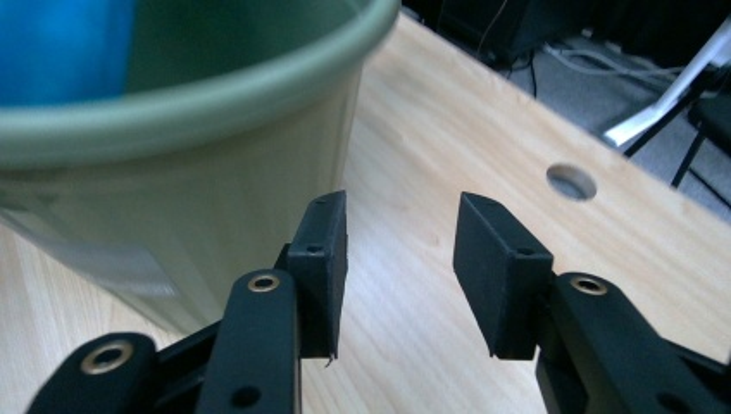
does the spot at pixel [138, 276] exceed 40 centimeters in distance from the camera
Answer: No.
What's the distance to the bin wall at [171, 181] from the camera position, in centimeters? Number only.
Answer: 11.3
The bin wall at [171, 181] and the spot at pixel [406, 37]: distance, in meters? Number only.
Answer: 0.491
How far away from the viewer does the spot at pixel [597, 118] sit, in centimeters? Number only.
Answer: 149.4
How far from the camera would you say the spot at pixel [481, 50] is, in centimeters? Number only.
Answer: 159.7
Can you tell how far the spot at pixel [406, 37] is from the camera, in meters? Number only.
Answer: 0.529
